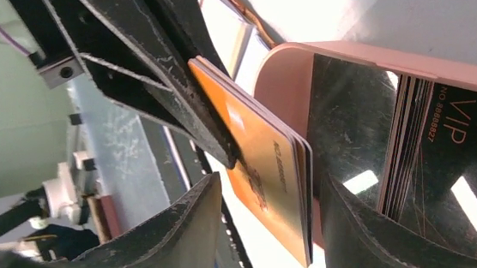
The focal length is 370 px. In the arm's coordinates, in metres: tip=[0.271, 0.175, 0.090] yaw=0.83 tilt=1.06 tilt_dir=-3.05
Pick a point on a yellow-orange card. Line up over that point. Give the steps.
Yellow-orange card: pixel (266, 180)
Going straight down, the gripper lands at: (372, 152)
Error right in the picture ~ 0.011 m (measured in the arm's xy plane; from this camera angle, the point appears left of the landing spot)
Error up in the picture ~ 0.006 m (measured in the arm's xy plane; from this camera angle, the point appears below the landing spot)
Picture right, in the arm's axes = (cos(yaw), sin(yaw)) = (cos(0.83), sin(0.83)) = (0.675, 0.738)
Picture up, in the arm's axes = (-sin(yaw), cos(yaw)) = (-0.738, 0.675)
Move = error right * picture right + error up * picture up = 0.011 * (0.675, 0.738) + 0.006 * (-0.738, 0.675) = (0.003, 0.012) m
New position = tip + move = (0.271, 0.175) + (0.003, 0.012) = (0.274, 0.187) m
Distance to move = sqrt(0.003**2 + 0.012**2) = 0.012 m
Already lined up (within 0.02 m)? 0.012 < 0.02, so yes
